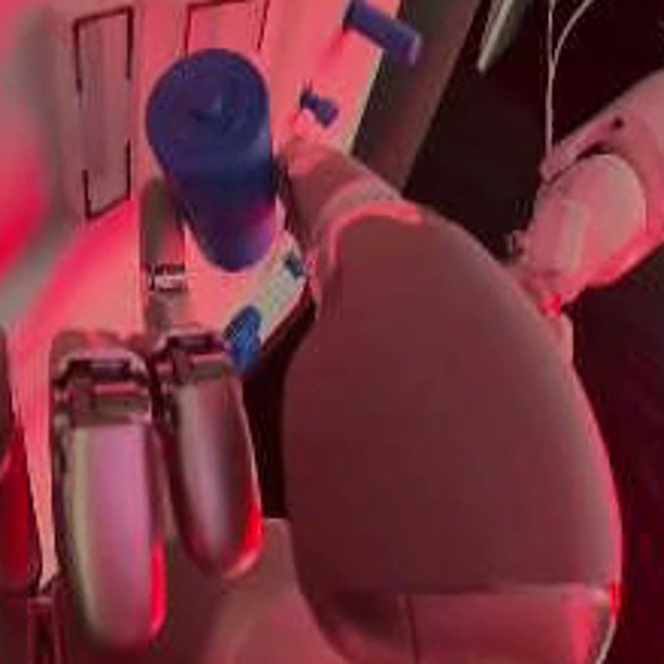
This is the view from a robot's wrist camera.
Report the depth value at the spot at column 144, row 31. Give it in millimetres. -> Along the camera's viewing axis, the spot at column 144, row 31 is 90 mm out.
What's the length of the vector from the spot at column 144, row 31 to the spot at column 1, row 40, in millimetres? -> The real-world distance between the spot at column 144, row 31 and the spot at column 1, row 40 is approximately 38 mm.
Seen from the camera, which is farther off, the spot at column 95, row 259 or the spot at column 19, row 86? -> Comparing how far the spot at column 95, row 259 and the spot at column 19, row 86 are from the camera, the farther is the spot at column 95, row 259.
Guess how far the spot at column 365, row 74 is from the lens. Give it in millimetres. -> Looking through the camera, the spot at column 365, row 74 is about 285 mm away.
how far between the spot at column 50, row 150 and the spot at column 19, row 86
Give it in millimetres. -> Taking depth into account, the spot at column 50, row 150 and the spot at column 19, row 86 are 21 mm apart.
I want to know how far the spot at column 1, row 40 is from the camera. Give it in millimetres. -> The estimated depth of the spot at column 1, row 40 from the camera is 66 mm.
The spot at column 128, row 301 or the spot at column 50, row 150, farther from camera? -> As for the spot at column 128, row 301 and the spot at column 50, row 150, the farther away is the spot at column 128, row 301.
